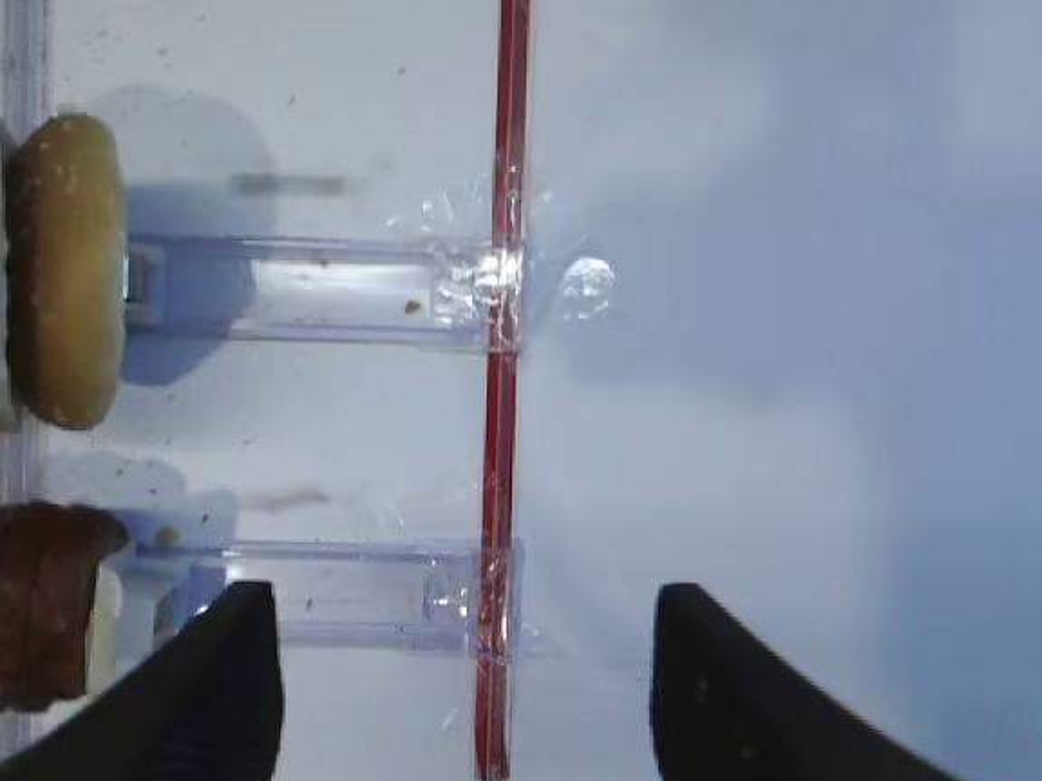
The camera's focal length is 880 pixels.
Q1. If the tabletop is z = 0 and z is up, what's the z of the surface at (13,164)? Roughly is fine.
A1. about 71 mm

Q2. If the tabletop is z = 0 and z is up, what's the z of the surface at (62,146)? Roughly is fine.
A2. about 75 mm

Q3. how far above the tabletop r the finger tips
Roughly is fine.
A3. about 192 mm

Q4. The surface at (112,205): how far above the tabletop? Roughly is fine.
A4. about 81 mm

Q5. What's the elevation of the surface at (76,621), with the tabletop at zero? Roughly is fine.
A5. about 55 mm

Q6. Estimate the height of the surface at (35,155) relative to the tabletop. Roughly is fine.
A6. about 74 mm

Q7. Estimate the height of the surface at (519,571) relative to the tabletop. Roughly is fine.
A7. about 0 mm

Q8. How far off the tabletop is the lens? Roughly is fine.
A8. about 310 mm

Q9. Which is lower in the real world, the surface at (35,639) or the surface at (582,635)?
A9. the surface at (582,635)

